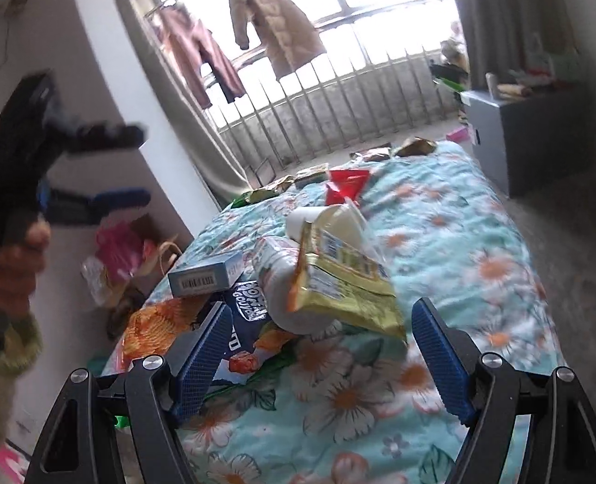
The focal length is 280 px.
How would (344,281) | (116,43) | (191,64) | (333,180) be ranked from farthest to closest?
1. (191,64)
2. (116,43)
3. (333,180)
4. (344,281)

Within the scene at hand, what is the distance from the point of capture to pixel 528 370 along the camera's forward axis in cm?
13.4

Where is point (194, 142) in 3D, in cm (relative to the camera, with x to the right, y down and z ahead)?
(-57.3, -53.7, 142.0)

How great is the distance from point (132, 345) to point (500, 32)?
162.7 centimetres

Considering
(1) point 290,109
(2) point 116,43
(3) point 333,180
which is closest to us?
(3) point 333,180

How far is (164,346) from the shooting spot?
0.257 meters

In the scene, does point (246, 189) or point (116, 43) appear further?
point (246, 189)

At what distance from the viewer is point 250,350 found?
247mm

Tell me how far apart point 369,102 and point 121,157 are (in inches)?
74.34

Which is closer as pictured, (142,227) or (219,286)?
(219,286)

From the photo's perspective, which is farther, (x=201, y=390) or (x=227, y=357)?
(x=227, y=357)

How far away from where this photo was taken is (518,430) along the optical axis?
0.352ft

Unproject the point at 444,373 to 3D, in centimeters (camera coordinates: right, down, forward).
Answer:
(4.4, 4.1, 7.2)

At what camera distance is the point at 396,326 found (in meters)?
0.198

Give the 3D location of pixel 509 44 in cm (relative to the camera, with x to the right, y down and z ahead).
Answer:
(97.7, -93.8, 80.6)

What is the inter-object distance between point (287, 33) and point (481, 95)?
1312mm

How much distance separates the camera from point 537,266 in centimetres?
66.3

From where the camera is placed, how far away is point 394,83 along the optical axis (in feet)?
6.397

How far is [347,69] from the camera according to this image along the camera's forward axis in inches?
76.98

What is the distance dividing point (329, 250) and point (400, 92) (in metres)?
2.289

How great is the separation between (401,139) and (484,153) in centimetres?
99.1

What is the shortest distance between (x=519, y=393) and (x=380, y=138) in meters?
2.381

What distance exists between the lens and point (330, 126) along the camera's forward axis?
7.475 ft
